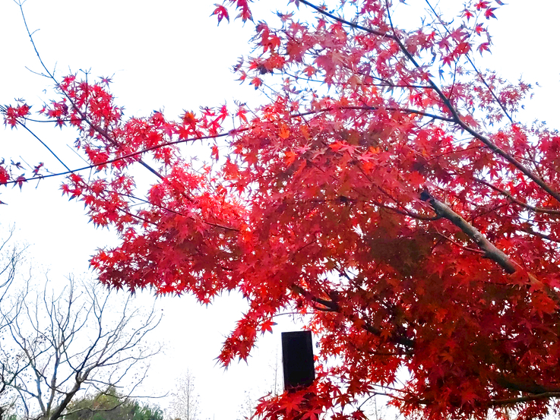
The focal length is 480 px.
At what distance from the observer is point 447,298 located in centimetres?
250

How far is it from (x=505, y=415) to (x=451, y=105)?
9.29ft

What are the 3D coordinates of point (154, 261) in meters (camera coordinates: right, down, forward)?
(-0.88, 0.36, 3.37)

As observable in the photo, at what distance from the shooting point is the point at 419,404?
2.89m

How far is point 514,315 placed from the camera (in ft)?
8.14

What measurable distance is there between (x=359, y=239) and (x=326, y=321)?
1.02 m

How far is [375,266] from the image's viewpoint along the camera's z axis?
2.69m

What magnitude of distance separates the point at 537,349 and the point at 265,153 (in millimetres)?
1870

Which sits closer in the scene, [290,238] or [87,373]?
[290,238]

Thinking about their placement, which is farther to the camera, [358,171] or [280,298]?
[280,298]

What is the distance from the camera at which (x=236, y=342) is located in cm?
318

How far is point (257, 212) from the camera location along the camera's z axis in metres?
2.63

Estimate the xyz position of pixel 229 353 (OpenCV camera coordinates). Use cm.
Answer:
(-34, 95, 316)

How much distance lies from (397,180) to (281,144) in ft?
2.12

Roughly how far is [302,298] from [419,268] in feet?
3.01

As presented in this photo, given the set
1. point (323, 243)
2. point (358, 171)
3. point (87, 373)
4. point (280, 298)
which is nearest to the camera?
point (358, 171)

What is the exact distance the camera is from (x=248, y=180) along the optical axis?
108 inches

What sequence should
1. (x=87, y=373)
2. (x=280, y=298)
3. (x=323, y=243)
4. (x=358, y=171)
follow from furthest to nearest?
(x=87, y=373), (x=280, y=298), (x=323, y=243), (x=358, y=171)

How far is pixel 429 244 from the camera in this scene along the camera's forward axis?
261cm

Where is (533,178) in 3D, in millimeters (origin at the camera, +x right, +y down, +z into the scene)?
(1410, -173, 2642)

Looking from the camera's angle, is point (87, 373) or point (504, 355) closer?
point (504, 355)

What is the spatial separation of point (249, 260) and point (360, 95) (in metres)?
1.19

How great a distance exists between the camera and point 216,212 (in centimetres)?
338
